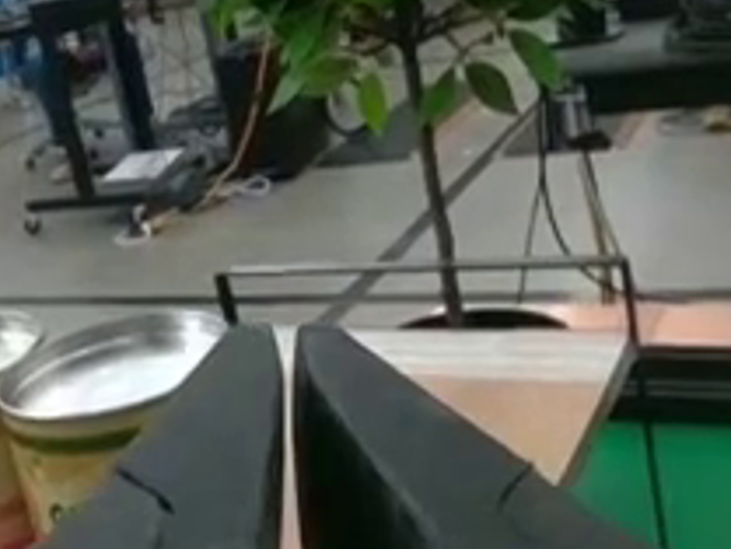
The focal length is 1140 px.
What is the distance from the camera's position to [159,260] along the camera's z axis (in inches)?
145.70

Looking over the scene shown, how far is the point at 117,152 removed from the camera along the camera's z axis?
456.5 centimetres

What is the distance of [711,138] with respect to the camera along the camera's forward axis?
405.6 centimetres

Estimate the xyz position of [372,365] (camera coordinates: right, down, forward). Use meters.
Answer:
(0.000, 0.007, 0.096)

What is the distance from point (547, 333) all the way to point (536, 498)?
44.5cm

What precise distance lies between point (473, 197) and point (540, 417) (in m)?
3.22

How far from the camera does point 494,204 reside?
3.54 m

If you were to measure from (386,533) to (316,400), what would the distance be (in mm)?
18

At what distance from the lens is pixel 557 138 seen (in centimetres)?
121.2

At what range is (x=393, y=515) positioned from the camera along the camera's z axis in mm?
73

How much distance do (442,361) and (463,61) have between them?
0.14 meters

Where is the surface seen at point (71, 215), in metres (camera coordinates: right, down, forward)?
(-1.177, -0.234, 4.418)

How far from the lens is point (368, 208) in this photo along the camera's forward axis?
3.81 m

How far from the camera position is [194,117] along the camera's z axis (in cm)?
452.9

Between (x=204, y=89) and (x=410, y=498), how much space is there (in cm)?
470.5

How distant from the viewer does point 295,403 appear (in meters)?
0.10

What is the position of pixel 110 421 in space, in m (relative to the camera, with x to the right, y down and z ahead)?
(-0.064, 0.037, 0.280)
